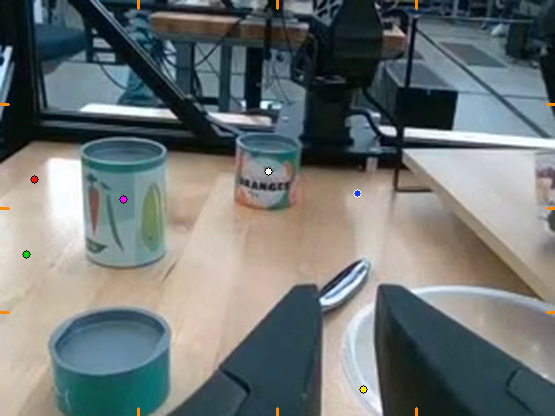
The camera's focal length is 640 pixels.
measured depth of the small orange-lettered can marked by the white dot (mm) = 604
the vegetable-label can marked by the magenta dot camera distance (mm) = 474
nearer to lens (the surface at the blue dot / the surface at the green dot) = surface at the green dot
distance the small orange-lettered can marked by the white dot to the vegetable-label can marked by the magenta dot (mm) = 169
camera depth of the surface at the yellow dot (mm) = 315
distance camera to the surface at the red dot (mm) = 657
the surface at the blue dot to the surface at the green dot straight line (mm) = 330
